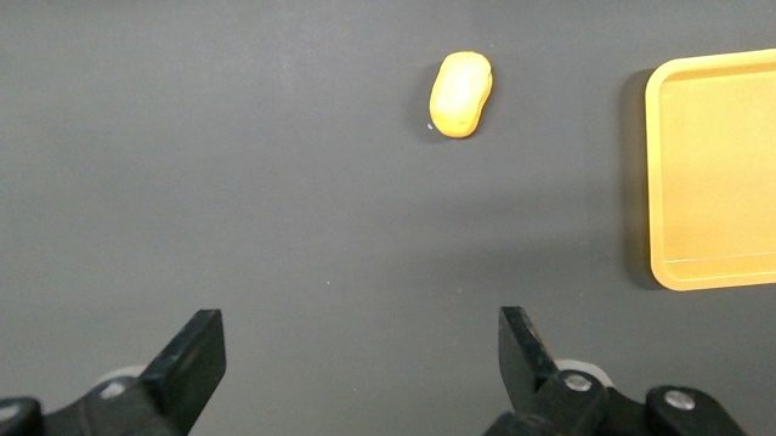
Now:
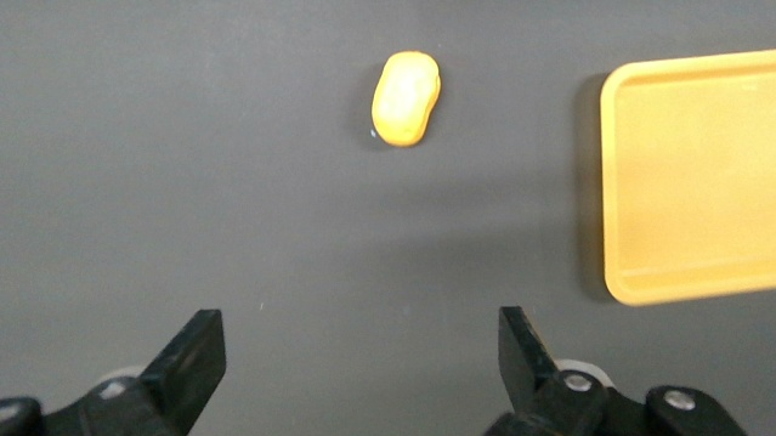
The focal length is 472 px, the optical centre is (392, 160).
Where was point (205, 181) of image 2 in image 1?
[281, 169]
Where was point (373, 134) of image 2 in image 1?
[430, 126]
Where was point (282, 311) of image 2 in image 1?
[346, 288]
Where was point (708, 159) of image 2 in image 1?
[756, 152]
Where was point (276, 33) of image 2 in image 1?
[344, 37]
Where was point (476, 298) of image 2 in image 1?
[525, 281]
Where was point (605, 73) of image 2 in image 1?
[650, 69]
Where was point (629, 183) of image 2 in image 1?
[675, 175]
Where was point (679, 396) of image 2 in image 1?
on the gripper
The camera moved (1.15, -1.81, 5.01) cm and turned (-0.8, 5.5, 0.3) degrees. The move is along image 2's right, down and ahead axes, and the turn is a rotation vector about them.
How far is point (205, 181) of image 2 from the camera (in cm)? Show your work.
Match in image 1: (281, 169)
Lens distortion: small
Without the rotation = (281, 169) rotated by (0.8, -5.5, -0.3) degrees = (232, 163)
Shift in x = 232 − 205 = 27 px
Pixels from centre = 232 − 392 = -160 px
Depth = (focal length × move right − pixels from centre × move ahead) / shift = (472 × 1.15 − (-160) × 5.01) / 27 = (542.8 − (-801.6)) / 27 = 1344.4 / 27 = 49.8 cm
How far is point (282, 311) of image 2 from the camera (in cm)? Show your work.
Match in image 1: (346, 288)
Lens distortion: small
Without the rotation = (346, 288) rotated by (0.8, -5.5, -0.3) degrees = (301, 283)
Shift in y = 283 − 311 = -28 px
Pixels from centre = 283 − 160 = 123 px
Depth = (focal length × move down − pixels from centre × move ahead) / shift = (472 × (-1.81) − 123 × 5.01) / (-28) = (-854.32 − 616.23) / (-28) = -1470.55 / (-28) = 52.5 cm
